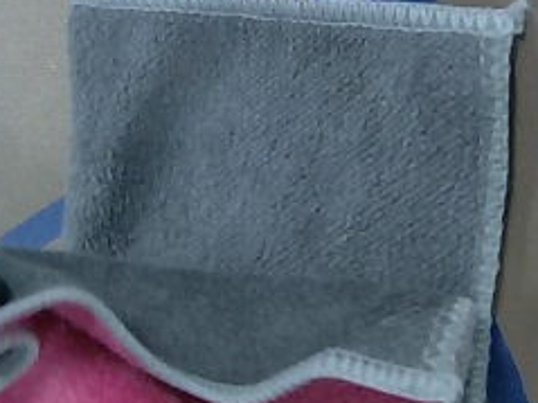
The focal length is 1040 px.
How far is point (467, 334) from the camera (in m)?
0.222
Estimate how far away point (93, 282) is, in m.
0.255
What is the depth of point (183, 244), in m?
0.275
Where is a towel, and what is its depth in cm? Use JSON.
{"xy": [235, 377], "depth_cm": 21.4}
